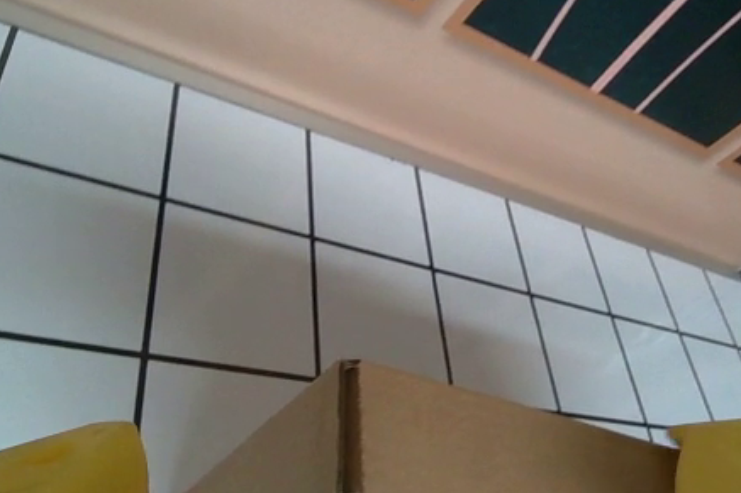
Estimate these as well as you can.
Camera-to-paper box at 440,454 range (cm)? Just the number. 20.5
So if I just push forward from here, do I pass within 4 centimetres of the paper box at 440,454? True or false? False.
